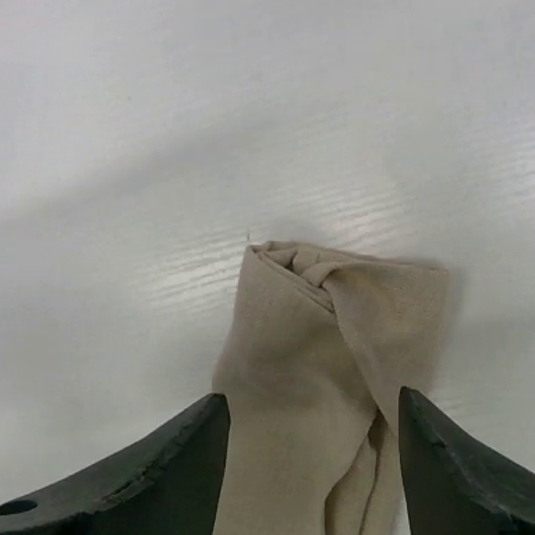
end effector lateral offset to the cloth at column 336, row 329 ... Right by 0.7 centimetres.
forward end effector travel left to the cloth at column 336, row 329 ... 5.7 centimetres.
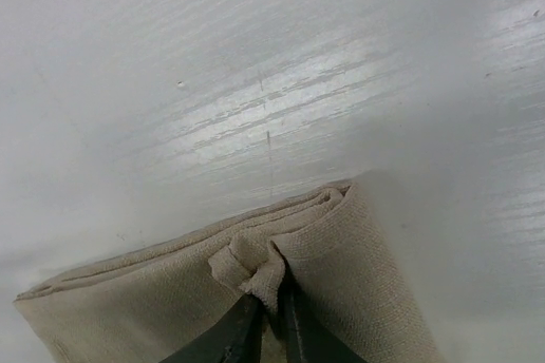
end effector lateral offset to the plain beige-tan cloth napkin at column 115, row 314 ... Left by 6.9 centimetres.
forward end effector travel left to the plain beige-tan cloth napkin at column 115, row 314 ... 1.1 centimetres.
